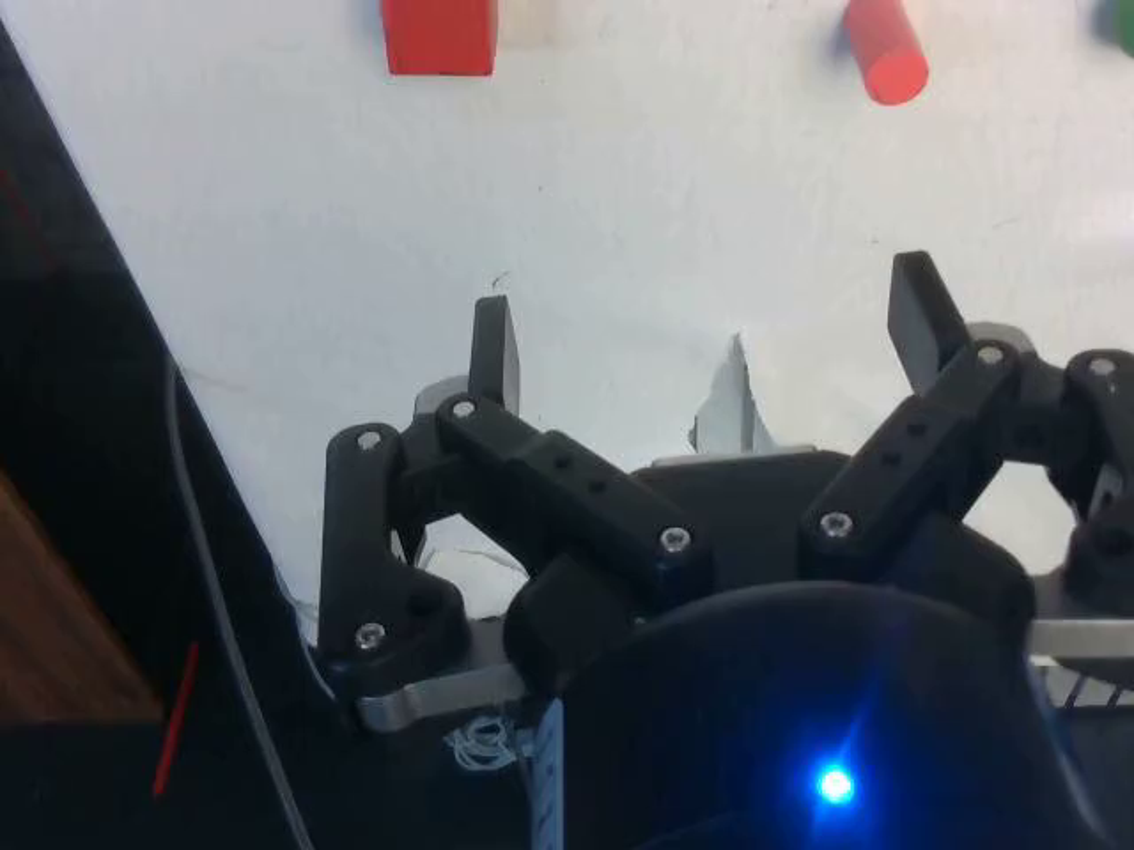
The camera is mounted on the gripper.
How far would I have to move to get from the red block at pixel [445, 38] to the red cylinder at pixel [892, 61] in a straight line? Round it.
about 8 in
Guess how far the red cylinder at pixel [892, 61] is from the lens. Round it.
about 19 in
